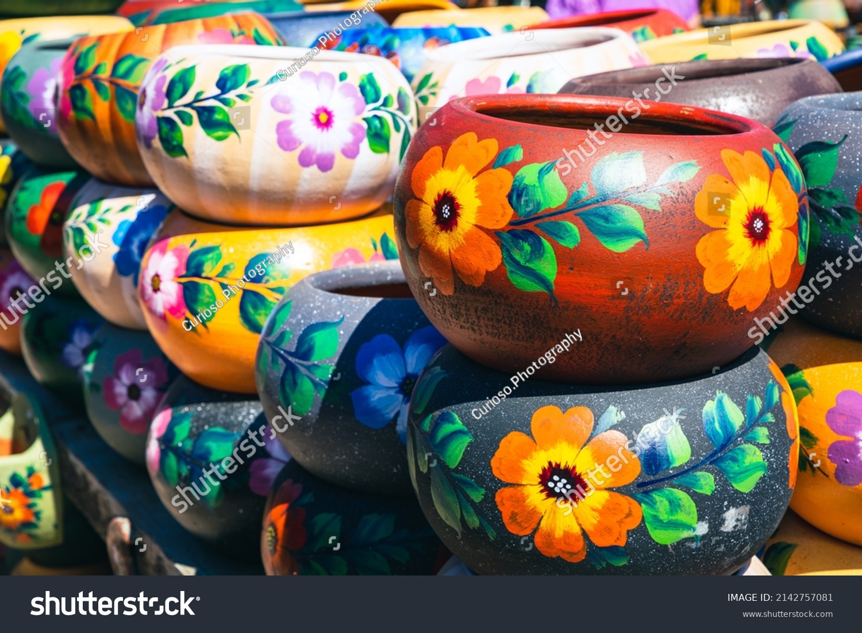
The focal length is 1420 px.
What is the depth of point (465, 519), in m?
1.178
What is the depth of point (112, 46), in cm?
182.2
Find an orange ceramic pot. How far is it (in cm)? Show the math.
Position in the image: (236, 286)
Endpoints: (150, 329), (388, 210)
Size in the image = sqrt((388 - 150)^2 + (329 - 210)^2) = 266 px
Actual size ≈ 29.9 cm
Distance from the camera = focal length * actual size / size in the image = 1420 * 29.9 / 266 = 159.6 cm
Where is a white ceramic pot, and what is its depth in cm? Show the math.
Position in the image: (275, 131)
Endpoints: (138, 129), (410, 136)
Size in the image = sqrt((410 - 138)^2 + (136 - 129)^2) = 272 px
Actual size ≈ 29.7 cm
Distance from the camera = focal length * actual size / size in the image = 1420 * 29.7 / 272 = 155.1 cm
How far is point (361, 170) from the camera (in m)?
1.570
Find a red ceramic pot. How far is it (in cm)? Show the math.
Position in the image: (598, 233)
Endpoints: (395, 219), (801, 250)
Size in the image = sqrt((801 - 395)^2 + (250 - 219)^2) = 407 px
Actual size ≈ 32.3 cm
Distance from the camera = focal length * actual size / size in the image = 1420 * 32.3 / 407 = 112.7 cm
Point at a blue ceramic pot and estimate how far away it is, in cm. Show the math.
Position in the image: (403, 43)
Endpoints: (327, 46), (487, 34)
Size in the image = sqrt((487 - 327)^2 + (46 - 34)^2) = 160 px
Actual size ≈ 21.4 cm
Distance from the camera = focal length * actual size / size in the image = 1420 * 21.4 / 160 = 189.9 cm
